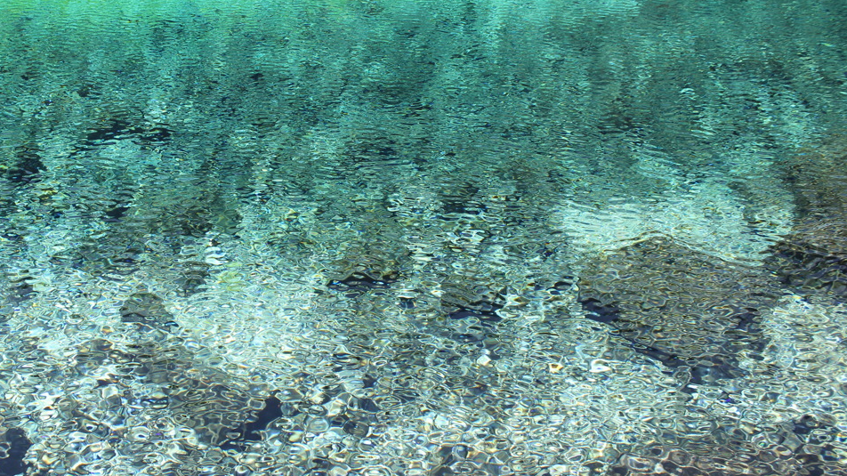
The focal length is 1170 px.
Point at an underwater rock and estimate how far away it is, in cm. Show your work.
Pixel: (680, 306)
Edge pixels: (581, 274), (761, 334)
Size in the image = √((761 - 581)² + (334 - 274)²) = 190 px
Physical size ≈ 75.0 cm
Depth = focal length × physical size / size in the image = 1170 × 75.0 / 190 = 461.8 cm
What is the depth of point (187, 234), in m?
5.111
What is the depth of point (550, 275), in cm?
482.3
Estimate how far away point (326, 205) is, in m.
5.329
